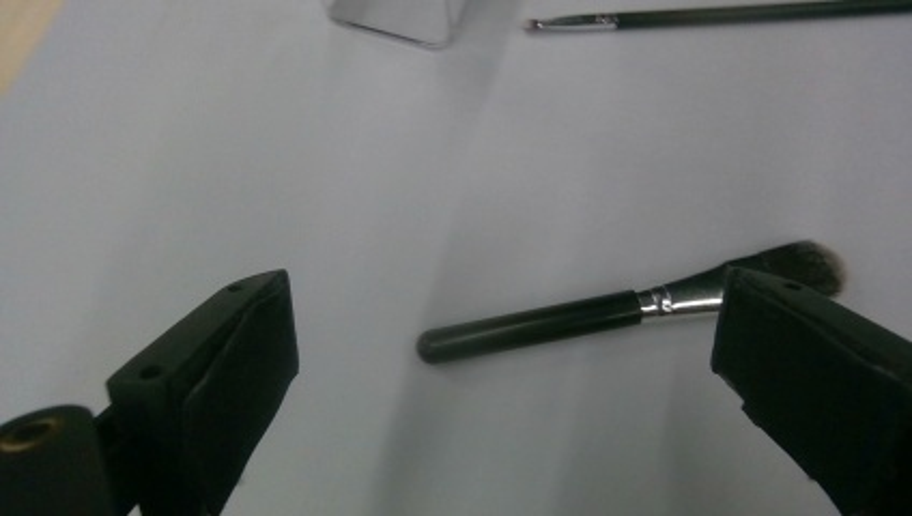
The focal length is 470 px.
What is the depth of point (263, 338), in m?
0.08
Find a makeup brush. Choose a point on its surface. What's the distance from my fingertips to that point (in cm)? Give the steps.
Where the fingertips would meet: at (499, 285), depth ≈ 11.2 cm
Makeup brush: at (803, 263), depth ≈ 15.4 cm
Ahead = object depth − fingertip depth = 15.4 − 11.2 = 4.2 cm
Right of the fingertips ≈ 10.5 cm
Down from the fingertips ≈ -0.5 cm
Distance = √(ahead² + right² + down²) = √(4.2² + 10.5² + (-0.5)²) = 11.3 cm
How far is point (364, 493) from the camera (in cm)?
15.2
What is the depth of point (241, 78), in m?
0.19
